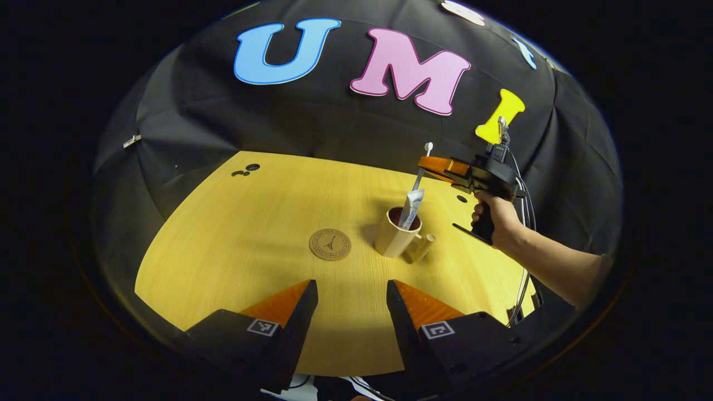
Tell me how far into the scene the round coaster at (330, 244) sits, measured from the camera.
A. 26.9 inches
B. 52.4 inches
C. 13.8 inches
C
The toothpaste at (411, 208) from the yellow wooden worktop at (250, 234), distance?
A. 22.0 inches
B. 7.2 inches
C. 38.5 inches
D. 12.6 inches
D
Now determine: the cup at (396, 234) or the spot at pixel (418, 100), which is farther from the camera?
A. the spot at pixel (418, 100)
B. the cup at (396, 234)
A
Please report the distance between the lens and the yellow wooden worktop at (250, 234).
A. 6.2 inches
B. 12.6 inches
B
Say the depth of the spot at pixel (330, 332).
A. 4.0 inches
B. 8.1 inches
B
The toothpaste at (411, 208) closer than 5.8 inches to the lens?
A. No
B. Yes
A
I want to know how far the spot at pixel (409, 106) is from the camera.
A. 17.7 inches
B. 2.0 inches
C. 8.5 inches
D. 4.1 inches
A
